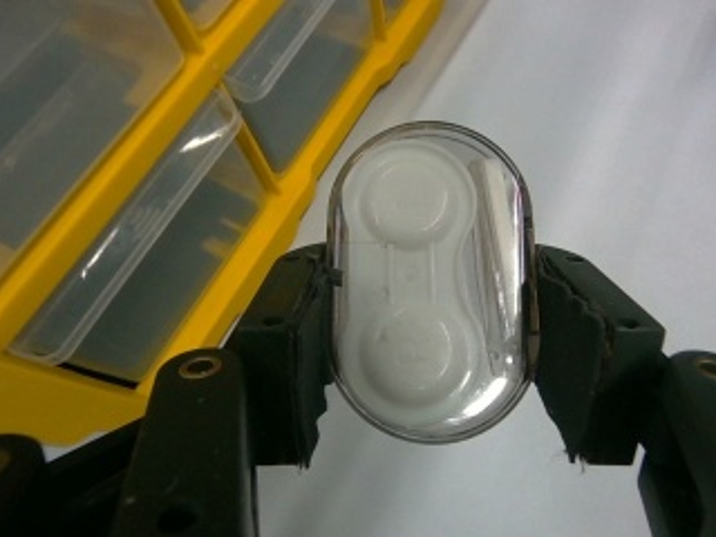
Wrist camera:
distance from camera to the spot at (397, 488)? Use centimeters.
approx. 21.9 centimeters
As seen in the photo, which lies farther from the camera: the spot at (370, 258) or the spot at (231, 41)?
the spot at (231, 41)
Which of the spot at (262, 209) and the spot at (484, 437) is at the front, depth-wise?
the spot at (484, 437)
